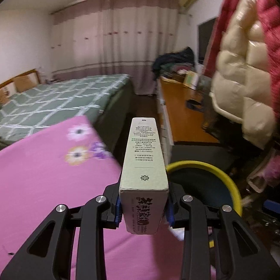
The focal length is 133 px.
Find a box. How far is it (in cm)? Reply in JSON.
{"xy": [144, 172], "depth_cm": 8.7}
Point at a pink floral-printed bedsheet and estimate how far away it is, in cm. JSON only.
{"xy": [35, 183], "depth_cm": 21.3}
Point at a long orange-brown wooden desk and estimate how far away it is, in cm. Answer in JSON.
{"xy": [177, 107], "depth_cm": 93.8}
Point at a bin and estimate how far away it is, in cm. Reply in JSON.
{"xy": [228, 183], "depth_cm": 28.5}
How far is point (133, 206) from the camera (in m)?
0.080
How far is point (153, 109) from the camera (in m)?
2.300
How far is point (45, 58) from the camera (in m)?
2.029
